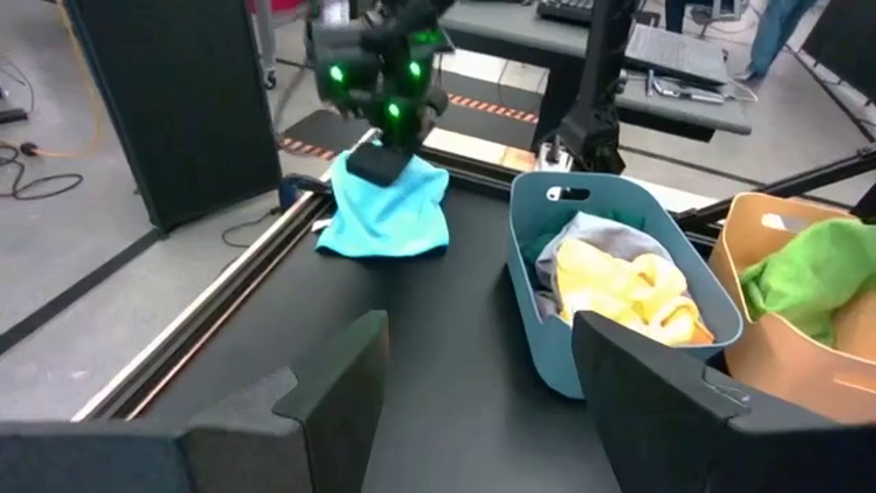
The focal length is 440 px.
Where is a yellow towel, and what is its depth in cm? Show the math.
Location: (634, 289)
Endpoints: (556, 276), (696, 307)
Size in the image = √((696 − 556)² + (307 − 276)²) = 143 px
Physical size ≈ 14.2 cm
Distance from the camera = focal length × physical size / size in the image = 440 × 14.2 / 143 = 43.7 cm
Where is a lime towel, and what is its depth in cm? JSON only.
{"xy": [804, 281], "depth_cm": 55.3}
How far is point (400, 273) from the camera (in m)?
0.577
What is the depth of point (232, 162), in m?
1.830
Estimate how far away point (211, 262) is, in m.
1.704
